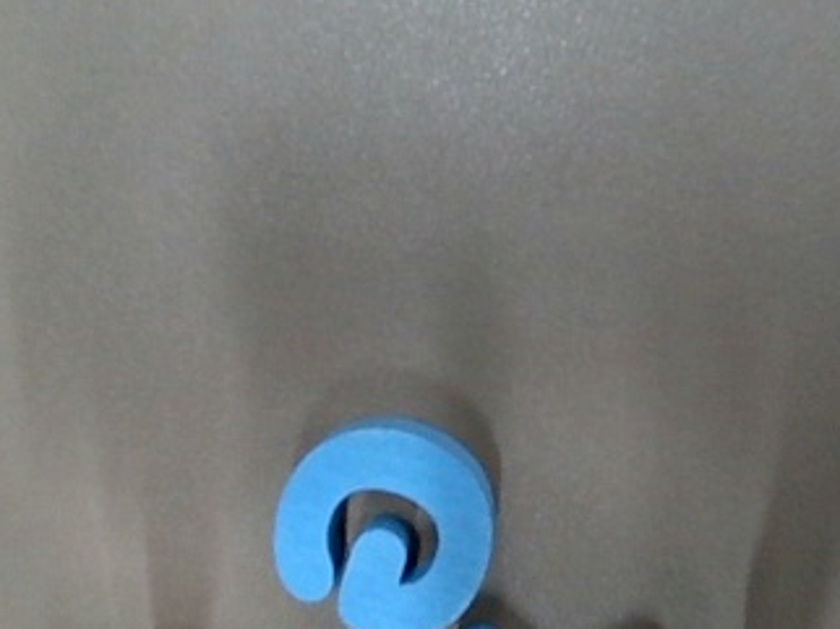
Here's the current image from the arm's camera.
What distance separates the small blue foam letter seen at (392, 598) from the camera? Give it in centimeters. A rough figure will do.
The small blue foam letter seen at (392, 598) sits about 15 cm away.
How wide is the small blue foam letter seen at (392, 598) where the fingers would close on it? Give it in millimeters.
I'd estimate 31 mm.
